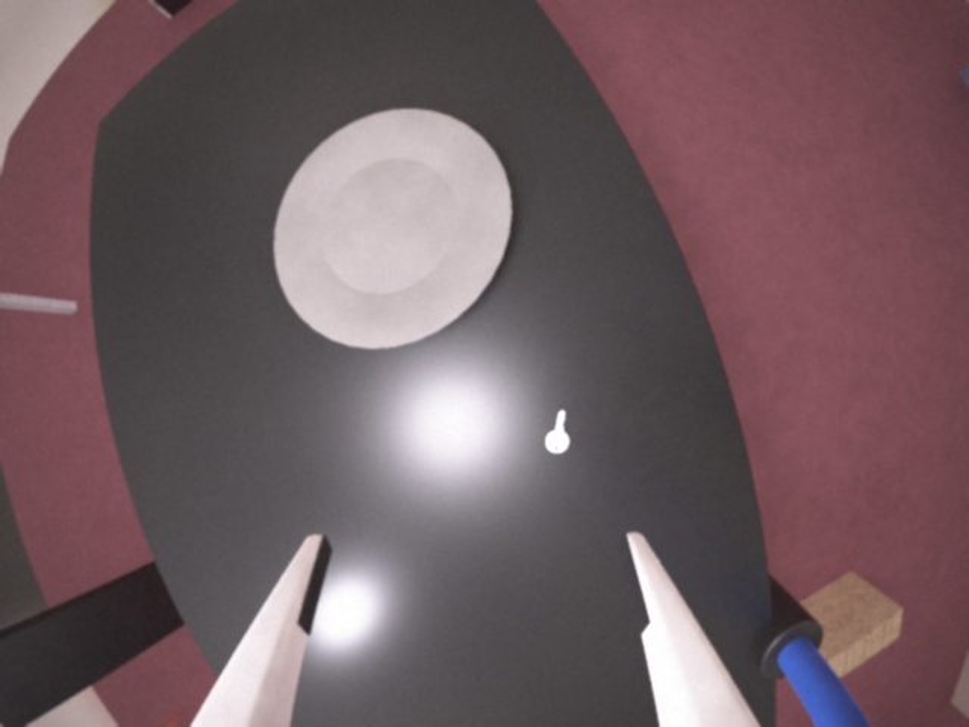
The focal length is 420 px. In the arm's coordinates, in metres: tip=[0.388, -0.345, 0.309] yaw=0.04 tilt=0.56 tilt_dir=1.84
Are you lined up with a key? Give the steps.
Key: pixel (557, 436)
Going straight down, the gripper lands at: (523, 421)
Offset right in the image ≈ 0.030 m
Offset up in the image ≈ -0.014 m
Image right, in the arm's axes = (cos(yaw), sin(yaw)) = (cos(0.04), sin(0.04)) = (0.999, 0.040)
Image up, in the arm's axes = (-sin(yaw), cos(yaw)) = (-0.040, 0.999)
Move = offset right × image right + offset up × image up = 0.030 × (0.999, 0.040) + (-0.014) × (-0.040, 0.999) = (0.031, -0.013) m
Goal = tip + move = (0.388, -0.345) + (0.031, -0.013) = (0.419, -0.358) m
Length of the move = √(0.031² + (-0.013)²) = 0.034 m
Lined up (within 0.02 m)? 0.034 ≥ 0.02, so no
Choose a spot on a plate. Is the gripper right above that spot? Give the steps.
Plate: pixel (392, 227)
Going straight down, the gripper lands at: (523, 421)
Offset right in the image ≈ -0.124 m
Offset up in the image ≈ 0.188 m
Image right, in the arm's axes = (cos(yaw), sin(yaw)) = (cos(0.04), sin(0.04)) = (0.999, 0.040)
Image up, in the arm's axes = (-sin(yaw), cos(yaw)) = (-0.040, 0.999)
Move = offset right × image right + offset up × image up = -0.124 × (0.999, 0.040) + 0.188 × (-0.040, 0.999) = (-0.131, 0.183) m
Goal = tip + move = (0.388, -0.345) + (-0.131, 0.183) = (0.257, -0.162) m
Length of the move = √((-0.131)² + 0.183²) = 0.225 m
Lined up (within 0.02 m)? 0.225 ≥ 0.02, so no
